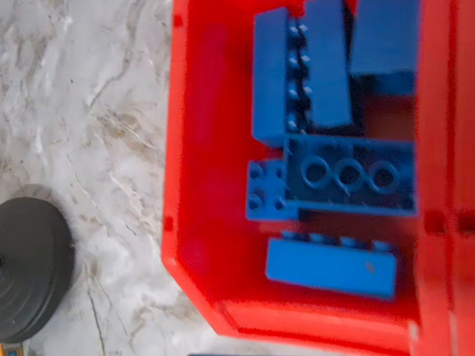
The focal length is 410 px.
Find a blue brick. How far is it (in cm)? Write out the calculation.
Location: (345, 174)
Opposite edges: (347, 211), (353, 138)
Size in the image = sqrt((353 - 347)**2 + (211 - 138)**2) = 73 px
Real size ~ 3.3 cm
Depth = focal length * real size / size in the image = 410 * 3.3 / 73 = 18.5 cm
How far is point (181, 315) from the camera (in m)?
0.280
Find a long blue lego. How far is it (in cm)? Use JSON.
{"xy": [386, 35], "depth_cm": 19.0}
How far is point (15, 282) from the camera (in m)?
0.323
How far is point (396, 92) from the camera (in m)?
0.205
